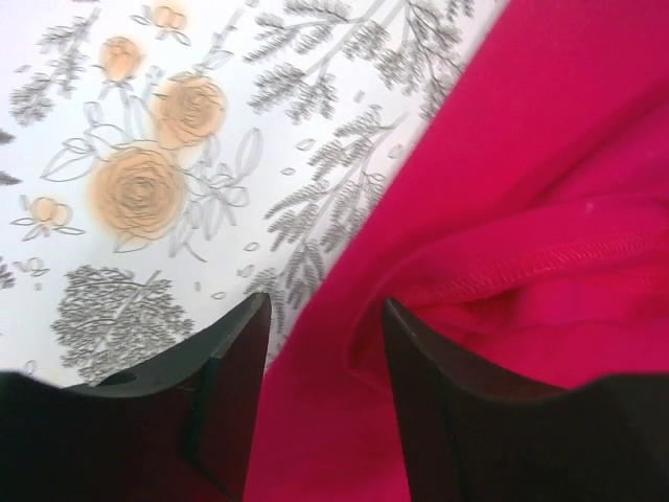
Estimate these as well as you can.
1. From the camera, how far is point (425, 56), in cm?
I'd estimate 16.6cm.
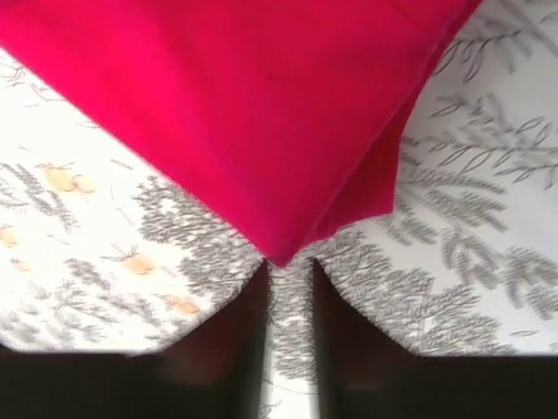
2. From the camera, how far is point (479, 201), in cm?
I'd estimate 14.3cm.
